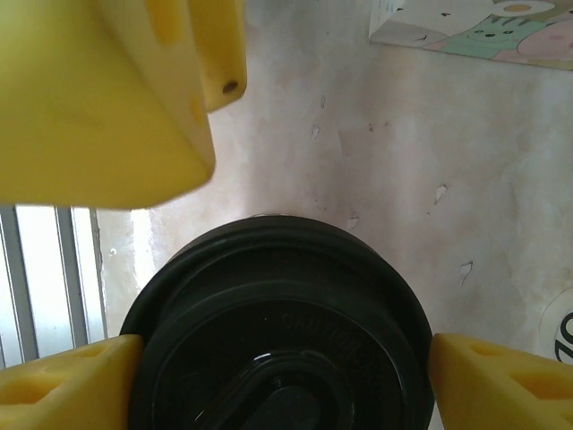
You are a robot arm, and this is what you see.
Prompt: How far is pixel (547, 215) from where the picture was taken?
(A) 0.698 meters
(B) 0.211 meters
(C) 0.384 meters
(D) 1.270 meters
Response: B

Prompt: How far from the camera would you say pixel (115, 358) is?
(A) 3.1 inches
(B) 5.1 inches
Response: A

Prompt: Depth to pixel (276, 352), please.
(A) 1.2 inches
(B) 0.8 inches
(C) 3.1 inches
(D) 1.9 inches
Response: C

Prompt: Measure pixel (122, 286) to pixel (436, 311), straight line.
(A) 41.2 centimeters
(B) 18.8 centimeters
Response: B

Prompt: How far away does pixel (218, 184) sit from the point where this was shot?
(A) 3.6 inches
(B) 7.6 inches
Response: B

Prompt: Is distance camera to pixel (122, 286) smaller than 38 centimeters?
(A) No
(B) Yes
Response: B

